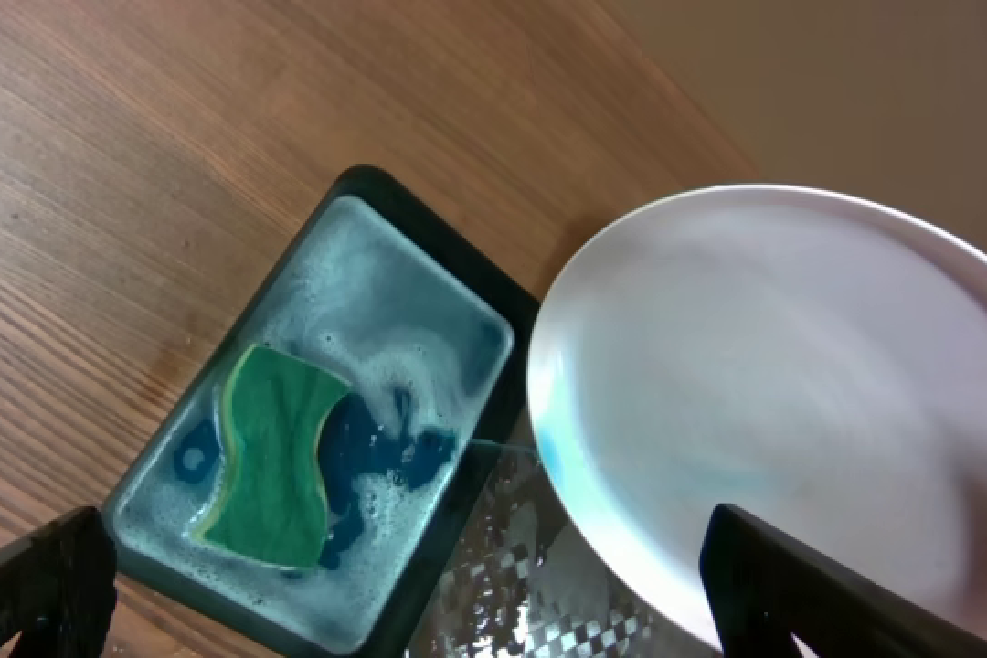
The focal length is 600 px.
Figure out whether the green sponge at (271, 457) lies left or right of the hand. Tell me briefly.
Left, no doubt.
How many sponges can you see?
Just one
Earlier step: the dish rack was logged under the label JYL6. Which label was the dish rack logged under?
The dish rack was logged under the label JYL6.
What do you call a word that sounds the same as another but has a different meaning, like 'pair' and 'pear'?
Such a word is called a homophone.
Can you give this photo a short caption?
Dishwashing setup on a wooden surface
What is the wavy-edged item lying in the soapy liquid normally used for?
It is a sponge, normally used for scrubbing and cleaning dishes or surfaces.
